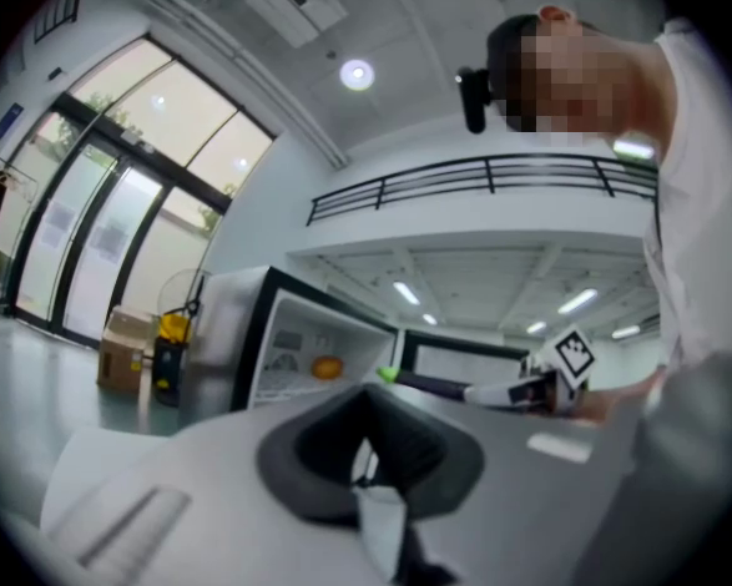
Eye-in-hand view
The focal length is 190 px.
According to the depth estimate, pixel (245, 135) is 2.37 meters from the camera.
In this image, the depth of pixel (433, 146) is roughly 2.62 meters.
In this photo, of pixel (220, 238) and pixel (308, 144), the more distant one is pixel (308, 144).
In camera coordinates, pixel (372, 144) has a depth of 3.25 meters.
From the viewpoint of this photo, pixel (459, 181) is 2.10 meters away.
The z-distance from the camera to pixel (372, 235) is 2.26 meters.
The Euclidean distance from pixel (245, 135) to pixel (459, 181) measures 3.63 meters.
